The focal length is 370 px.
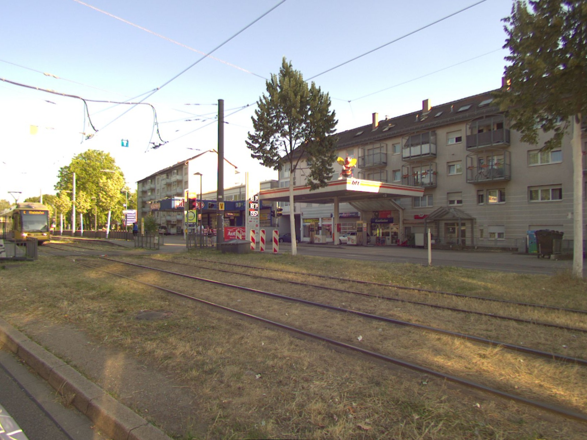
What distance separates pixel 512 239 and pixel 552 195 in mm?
4469

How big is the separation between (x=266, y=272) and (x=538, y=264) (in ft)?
39.5

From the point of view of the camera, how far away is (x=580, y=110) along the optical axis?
8700 mm

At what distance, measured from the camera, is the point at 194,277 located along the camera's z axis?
34.0 ft

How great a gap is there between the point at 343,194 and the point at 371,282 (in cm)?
2464

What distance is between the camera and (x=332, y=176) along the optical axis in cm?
1509

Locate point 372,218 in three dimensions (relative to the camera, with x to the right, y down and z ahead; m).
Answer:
(9.12, -0.14, 42.97)

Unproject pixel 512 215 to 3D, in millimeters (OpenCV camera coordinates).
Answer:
(18678, -396, 32273)

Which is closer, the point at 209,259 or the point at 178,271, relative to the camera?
the point at 178,271

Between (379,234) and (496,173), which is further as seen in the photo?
(379,234)

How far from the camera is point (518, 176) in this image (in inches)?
1257

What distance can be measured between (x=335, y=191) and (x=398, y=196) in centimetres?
1014

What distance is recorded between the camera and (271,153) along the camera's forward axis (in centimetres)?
1447

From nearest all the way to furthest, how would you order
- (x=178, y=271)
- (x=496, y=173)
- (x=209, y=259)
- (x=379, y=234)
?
(x=178, y=271) → (x=209, y=259) → (x=496, y=173) → (x=379, y=234)

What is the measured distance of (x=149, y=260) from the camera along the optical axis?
16.2 meters

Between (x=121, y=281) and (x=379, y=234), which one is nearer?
(x=121, y=281)

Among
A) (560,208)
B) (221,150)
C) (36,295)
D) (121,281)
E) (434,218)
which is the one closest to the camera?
(36,295)

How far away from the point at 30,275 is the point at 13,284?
6.46ft

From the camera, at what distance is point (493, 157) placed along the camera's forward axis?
33.7m

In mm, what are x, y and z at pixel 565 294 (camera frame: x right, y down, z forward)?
(5459, 1470, 7668)

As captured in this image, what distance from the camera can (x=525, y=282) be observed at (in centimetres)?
903

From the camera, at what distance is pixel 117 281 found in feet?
31.2

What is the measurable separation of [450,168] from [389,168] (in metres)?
6.66
